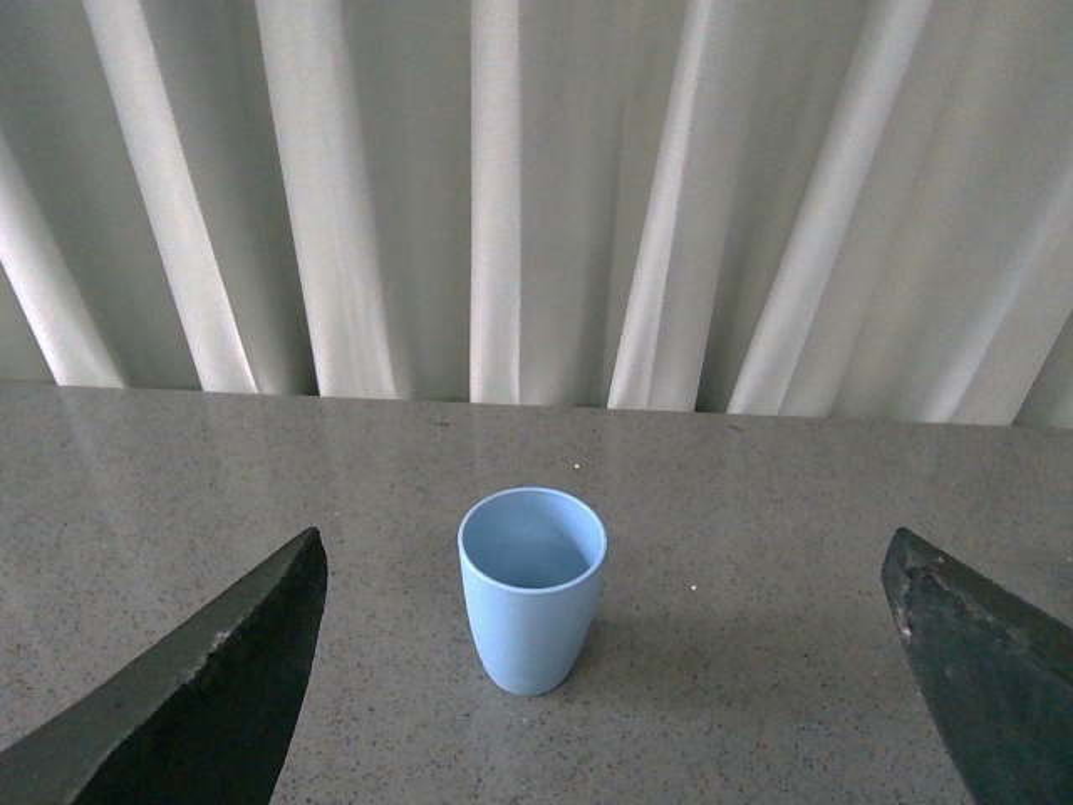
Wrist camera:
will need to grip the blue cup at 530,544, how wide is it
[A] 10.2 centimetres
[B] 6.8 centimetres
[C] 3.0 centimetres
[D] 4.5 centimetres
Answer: [B]
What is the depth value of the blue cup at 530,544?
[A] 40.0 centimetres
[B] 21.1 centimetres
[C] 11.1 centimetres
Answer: [A]
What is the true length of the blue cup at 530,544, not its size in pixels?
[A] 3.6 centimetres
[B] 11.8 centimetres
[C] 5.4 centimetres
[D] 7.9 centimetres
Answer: [B]
